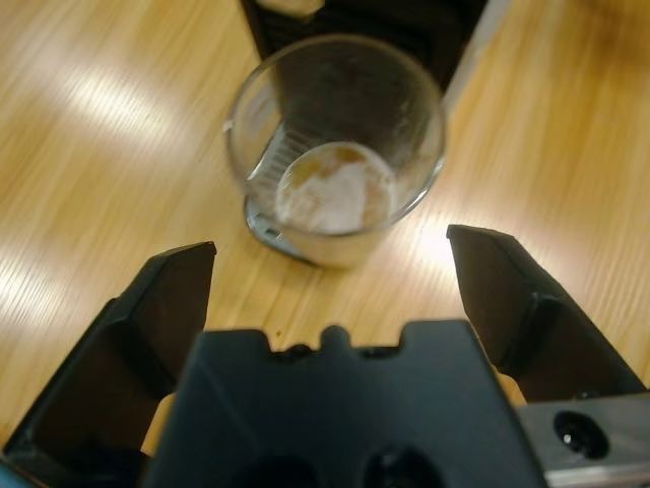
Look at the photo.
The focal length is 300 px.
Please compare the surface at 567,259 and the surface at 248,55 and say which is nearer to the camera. Depth-wise, of the surface at 567,259 and the surface at 248,55, the nearer is the surface at 567,259.
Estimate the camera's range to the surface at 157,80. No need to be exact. From the lens, the surface at 157,80 is about 0.23 metres away.
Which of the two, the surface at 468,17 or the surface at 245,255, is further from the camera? As for the surface at 468,17 and the surface at 245,255, the farther away is the surface at 245,255.
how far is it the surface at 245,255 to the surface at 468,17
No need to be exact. A straight line from the surface at 245,255 to the surface at 468,17 would be 0.17 metres long.
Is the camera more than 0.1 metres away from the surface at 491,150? Yes.
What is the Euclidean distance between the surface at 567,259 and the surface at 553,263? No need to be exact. Between the surface at 567,259 and the surface at 553,263, the distance is 0.01 metres.
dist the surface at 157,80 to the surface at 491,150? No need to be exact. The straight-line distance between the surface at 157,80 and the surface at 491,150 is 0.26 metres.
